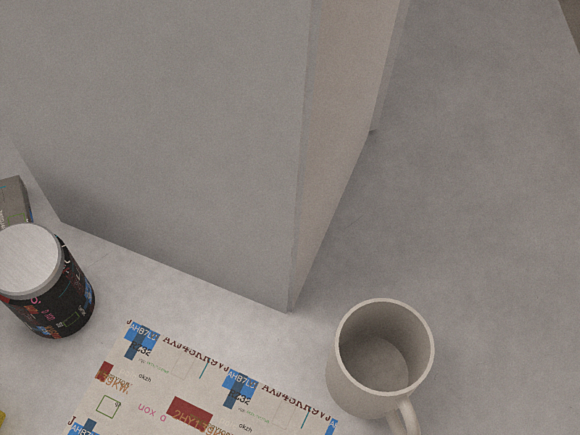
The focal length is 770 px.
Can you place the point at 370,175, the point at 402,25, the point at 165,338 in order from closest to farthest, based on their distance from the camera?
the point at 402,25, the point at 165,338, the point at 370,175

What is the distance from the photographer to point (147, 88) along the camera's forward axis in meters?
0.432

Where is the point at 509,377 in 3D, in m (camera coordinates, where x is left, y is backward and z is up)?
(-0.197, -0.689, -0.144)

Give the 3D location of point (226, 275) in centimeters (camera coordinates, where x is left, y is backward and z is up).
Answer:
(5.6, -67.6, -5.1)

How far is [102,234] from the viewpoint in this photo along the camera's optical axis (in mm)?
720

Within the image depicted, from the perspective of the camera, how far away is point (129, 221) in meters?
0.654

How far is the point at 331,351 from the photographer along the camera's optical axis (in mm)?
621

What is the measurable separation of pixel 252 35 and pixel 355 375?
0.409 meters

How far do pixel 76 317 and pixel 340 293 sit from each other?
239mm

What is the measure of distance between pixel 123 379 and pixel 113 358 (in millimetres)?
22

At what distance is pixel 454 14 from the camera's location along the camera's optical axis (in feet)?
2.802

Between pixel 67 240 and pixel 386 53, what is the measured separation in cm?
34.5

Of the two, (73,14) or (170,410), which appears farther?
(170,410)

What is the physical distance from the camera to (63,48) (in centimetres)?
43.1

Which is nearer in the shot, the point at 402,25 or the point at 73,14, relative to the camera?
the point at 73,14

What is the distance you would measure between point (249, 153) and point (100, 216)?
0.876 ft

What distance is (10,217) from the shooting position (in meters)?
0.710

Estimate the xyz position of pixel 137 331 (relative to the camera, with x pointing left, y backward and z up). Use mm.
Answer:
(139, -697, -104)

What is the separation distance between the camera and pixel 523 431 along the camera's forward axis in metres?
0.670

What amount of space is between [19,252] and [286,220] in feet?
0.731

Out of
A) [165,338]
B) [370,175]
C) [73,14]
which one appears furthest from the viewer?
[370,175]

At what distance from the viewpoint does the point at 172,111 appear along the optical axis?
44.4 cm
